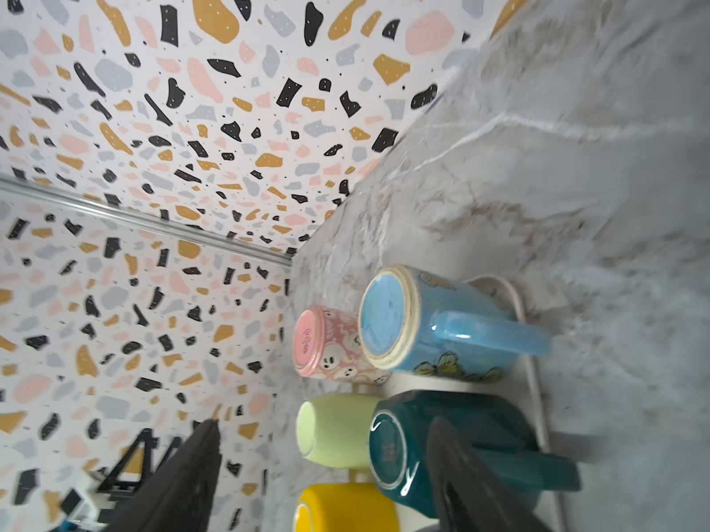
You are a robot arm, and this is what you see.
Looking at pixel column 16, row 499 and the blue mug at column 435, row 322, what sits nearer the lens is the blue mug at column 435, row 322.
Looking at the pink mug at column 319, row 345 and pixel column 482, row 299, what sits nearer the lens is pixel column 482, row 299.
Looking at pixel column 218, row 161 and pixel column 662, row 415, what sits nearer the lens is pixel column 662, row 415.
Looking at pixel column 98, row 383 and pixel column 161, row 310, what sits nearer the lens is pixel column 98, row 383.
